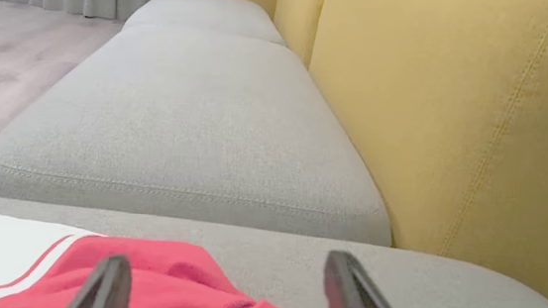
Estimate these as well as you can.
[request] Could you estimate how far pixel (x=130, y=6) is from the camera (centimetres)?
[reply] 355.6 cm
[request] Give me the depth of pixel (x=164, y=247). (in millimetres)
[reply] 304 mm
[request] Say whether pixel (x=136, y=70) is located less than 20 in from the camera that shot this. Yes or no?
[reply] no
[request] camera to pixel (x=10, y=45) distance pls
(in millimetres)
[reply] 2393 mm
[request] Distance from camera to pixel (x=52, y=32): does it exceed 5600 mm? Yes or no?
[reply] no
